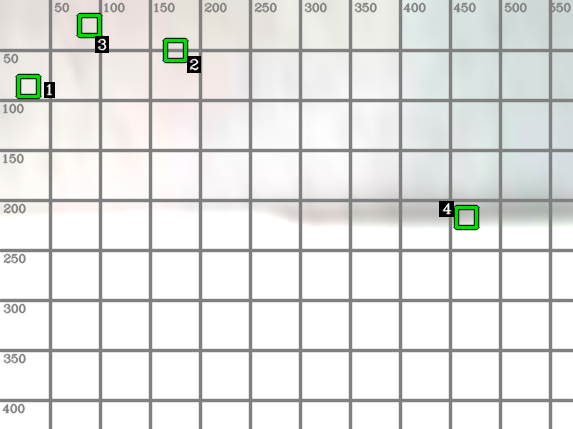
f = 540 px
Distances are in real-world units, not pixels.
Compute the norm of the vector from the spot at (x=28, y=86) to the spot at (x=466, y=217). They're about 42.0 centimeters apart.
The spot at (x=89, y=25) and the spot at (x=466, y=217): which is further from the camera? My answer is the spot at (x=466, y=217).
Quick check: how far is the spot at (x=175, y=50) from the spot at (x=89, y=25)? roughly 6.6 centimeters
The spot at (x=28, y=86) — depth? 44.3 centimeters.
